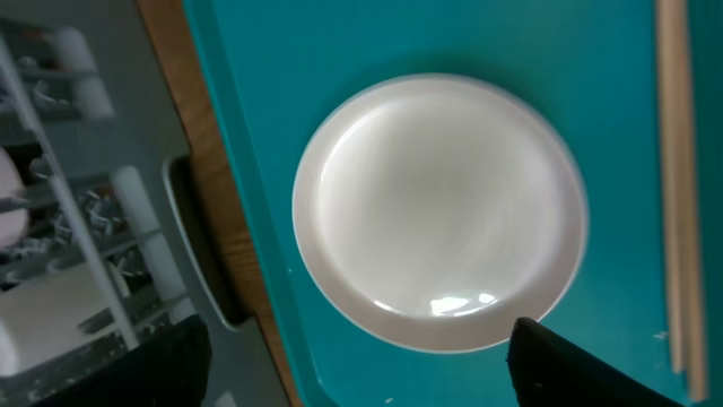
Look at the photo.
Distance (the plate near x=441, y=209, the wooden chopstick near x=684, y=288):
15 cm
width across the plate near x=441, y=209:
20 cm
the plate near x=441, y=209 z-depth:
25 cm
